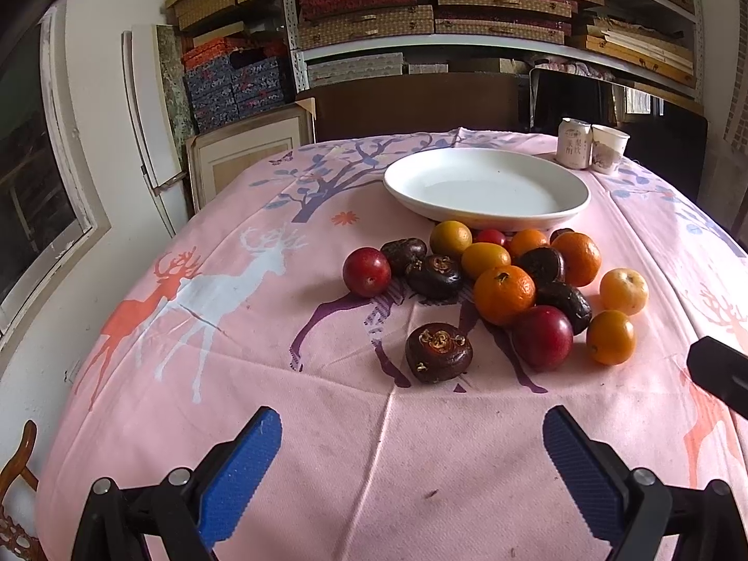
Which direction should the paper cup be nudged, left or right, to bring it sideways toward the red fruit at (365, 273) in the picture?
Left.

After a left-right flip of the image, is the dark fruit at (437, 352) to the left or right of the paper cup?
Right.

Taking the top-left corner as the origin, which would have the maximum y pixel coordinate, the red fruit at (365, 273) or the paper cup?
The red fruit.

